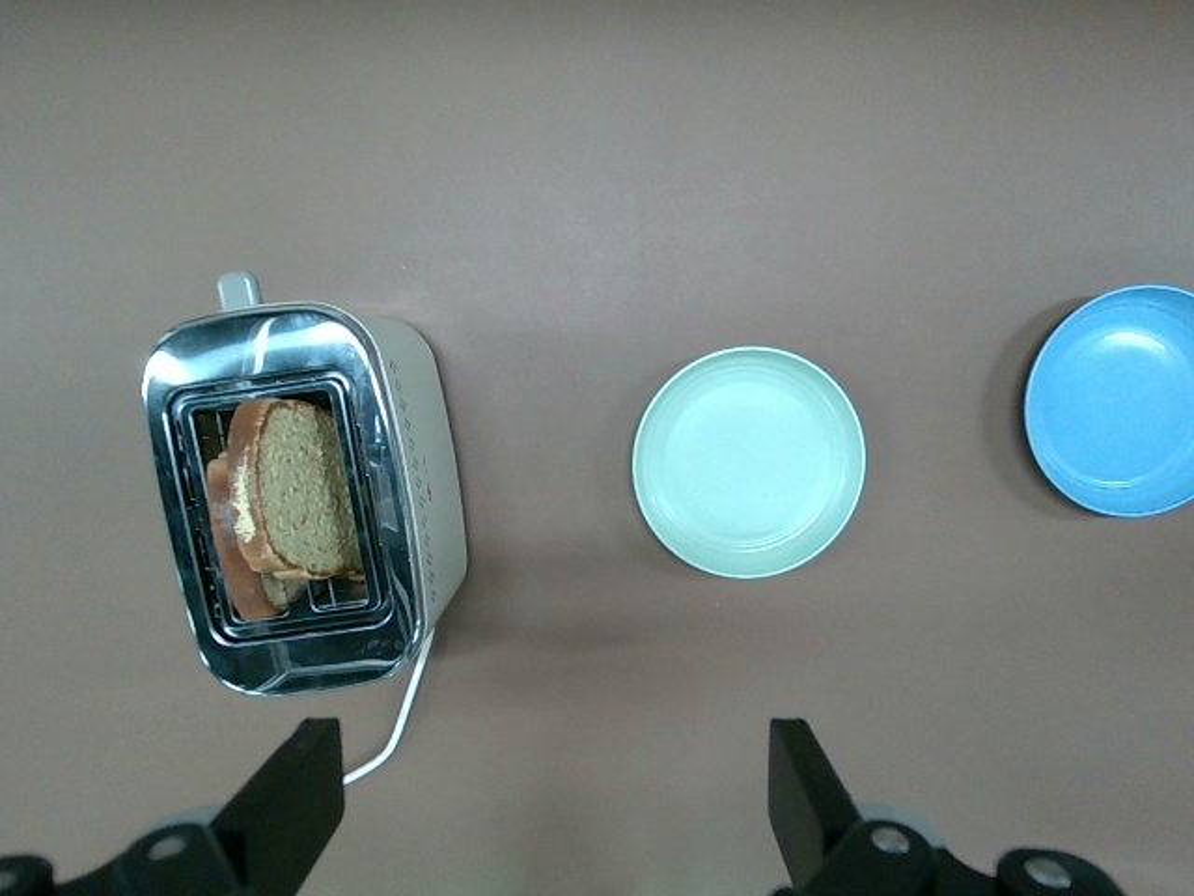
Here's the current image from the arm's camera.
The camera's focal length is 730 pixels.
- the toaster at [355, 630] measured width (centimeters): 20.8
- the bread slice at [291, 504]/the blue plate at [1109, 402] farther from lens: blue plate
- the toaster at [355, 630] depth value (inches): 18.3
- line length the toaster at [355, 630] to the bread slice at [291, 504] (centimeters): 9.6
